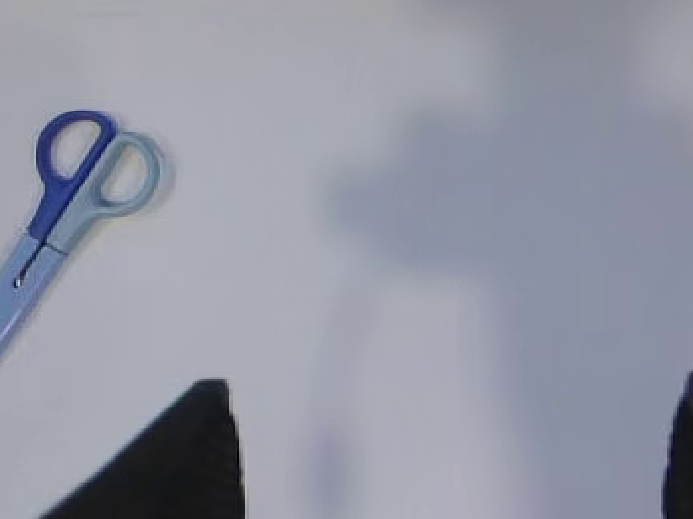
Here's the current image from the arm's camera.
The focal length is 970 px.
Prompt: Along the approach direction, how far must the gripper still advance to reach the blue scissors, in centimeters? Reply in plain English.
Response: 25.3 cm or so.

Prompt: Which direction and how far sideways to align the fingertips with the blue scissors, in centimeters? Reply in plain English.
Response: Maybe 14.3 cm left.

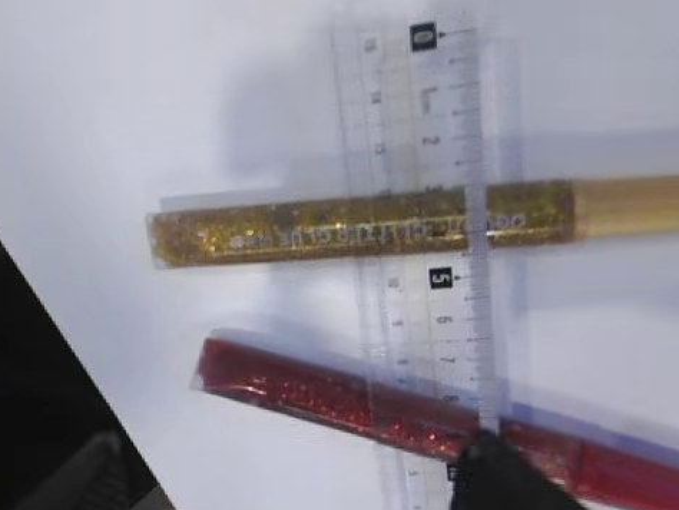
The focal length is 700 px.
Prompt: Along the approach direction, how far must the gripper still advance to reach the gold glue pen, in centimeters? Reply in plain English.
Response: 4.3 cm or so.

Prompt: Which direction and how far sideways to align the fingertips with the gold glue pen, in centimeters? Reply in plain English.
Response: Maybe 5.6 cm right.

